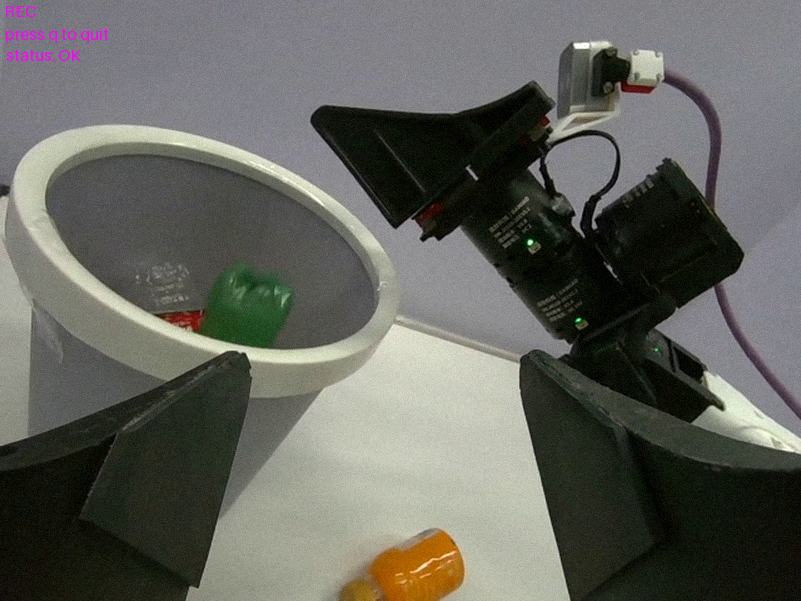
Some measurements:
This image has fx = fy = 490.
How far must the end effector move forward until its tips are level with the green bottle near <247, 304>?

Approximately 13.6 centimetres

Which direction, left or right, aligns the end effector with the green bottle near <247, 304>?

Left

